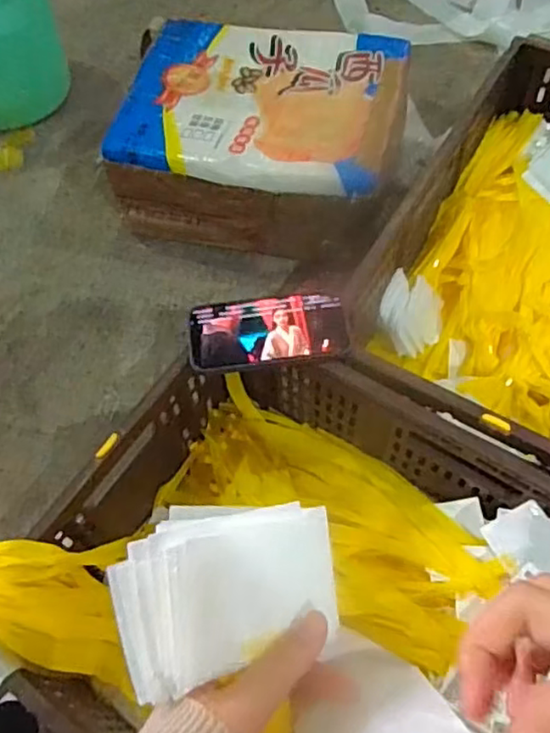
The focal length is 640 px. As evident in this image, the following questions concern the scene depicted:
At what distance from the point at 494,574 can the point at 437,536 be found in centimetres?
6.4

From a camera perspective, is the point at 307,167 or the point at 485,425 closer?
the point at 485,425

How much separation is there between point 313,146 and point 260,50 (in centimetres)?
22.8

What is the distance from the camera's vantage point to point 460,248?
898mm

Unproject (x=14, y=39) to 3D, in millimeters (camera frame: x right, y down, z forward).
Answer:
(-435, -547, 1036)

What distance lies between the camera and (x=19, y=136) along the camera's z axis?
45.43 inches

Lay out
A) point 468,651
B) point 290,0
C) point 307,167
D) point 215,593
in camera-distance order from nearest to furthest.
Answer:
point 468,651, point 215,593, point 307,167, point 290,0

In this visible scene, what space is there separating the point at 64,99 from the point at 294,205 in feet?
2.038

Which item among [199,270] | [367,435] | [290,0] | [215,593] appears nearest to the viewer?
[215,593]

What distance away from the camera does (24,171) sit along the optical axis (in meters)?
1.135

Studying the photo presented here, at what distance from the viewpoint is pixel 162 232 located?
1.017m

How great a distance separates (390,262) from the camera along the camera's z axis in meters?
0.778

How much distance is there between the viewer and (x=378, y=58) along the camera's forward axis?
937 millimetres

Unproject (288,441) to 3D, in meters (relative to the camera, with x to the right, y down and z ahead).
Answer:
(0.016, 0.090, 0.775)

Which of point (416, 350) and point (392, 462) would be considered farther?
point (416, 350)

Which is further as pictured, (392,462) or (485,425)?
(392,462)

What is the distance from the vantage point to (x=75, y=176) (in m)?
1.132

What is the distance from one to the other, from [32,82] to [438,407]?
93.3cm

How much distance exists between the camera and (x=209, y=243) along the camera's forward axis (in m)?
1.030

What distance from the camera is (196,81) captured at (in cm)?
94.0

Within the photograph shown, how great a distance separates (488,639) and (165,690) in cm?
13.8

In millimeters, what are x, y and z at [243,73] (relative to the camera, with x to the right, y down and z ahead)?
(-49, -449, 955)

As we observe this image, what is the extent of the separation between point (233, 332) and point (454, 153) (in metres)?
0.404
